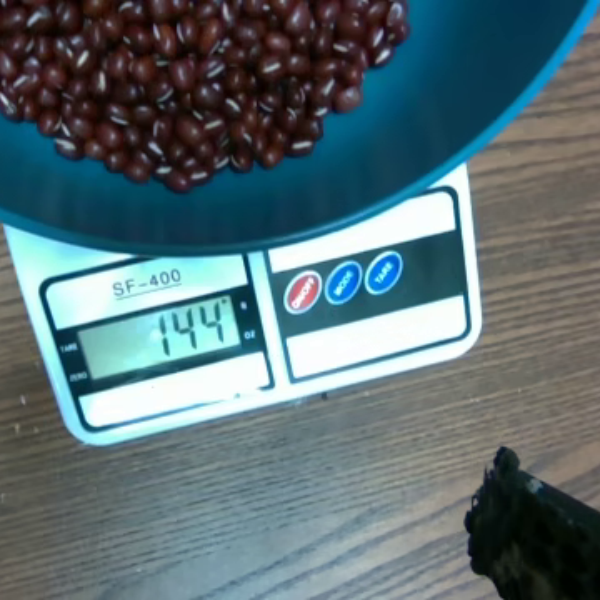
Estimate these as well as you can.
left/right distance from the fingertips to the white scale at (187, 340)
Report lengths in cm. left by 1.5 centimeters
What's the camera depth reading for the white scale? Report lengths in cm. approximately 18.4 centimeters
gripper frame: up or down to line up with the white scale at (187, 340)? down
